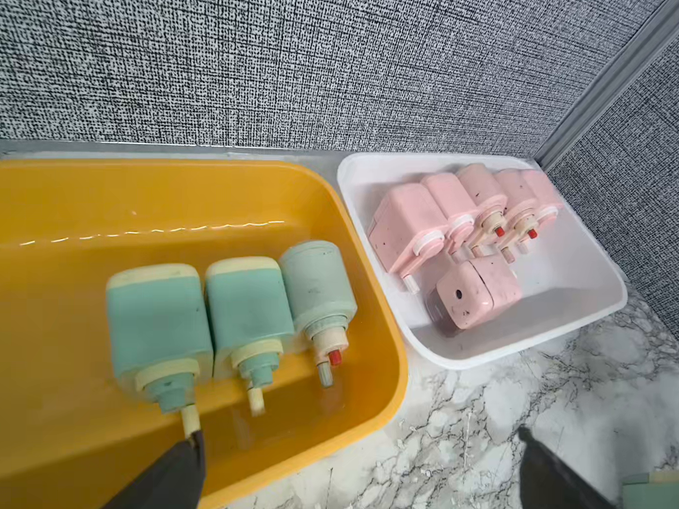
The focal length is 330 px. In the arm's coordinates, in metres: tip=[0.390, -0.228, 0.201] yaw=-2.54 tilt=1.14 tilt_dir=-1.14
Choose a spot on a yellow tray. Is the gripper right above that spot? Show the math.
Yellow tray: pixel (8, 434)
Spot straight below the gripper: (263, 501)
Offset right in the image ≈ -0.165 m
Offset up in the image ≈ 0.031 m
Image right, in the arm's axes = (cos(yaw), sin(yaw)) = (cos(-2.54), sin(-2.54)) = (-0.824, -0.566)
Image up, in the arm's axes = (-sin(yaw), cos(yaw)) = (0.566, -0.824)
Move = offset right × image right + offset up × image up = -0.165 × (-0.824, -0.566) + 0.031 × (0.566, -0.824) = (0.154, 0.068) m
New position = tip + move = (0.390, -0.228) + (0.154, 0.068) = (0.544, -0.160) m
Length of the move = √(0.154² + 0.068²) = 0.168 m
Lined up (within 0.02 m)? 0.168 ≥ 0.02, so no
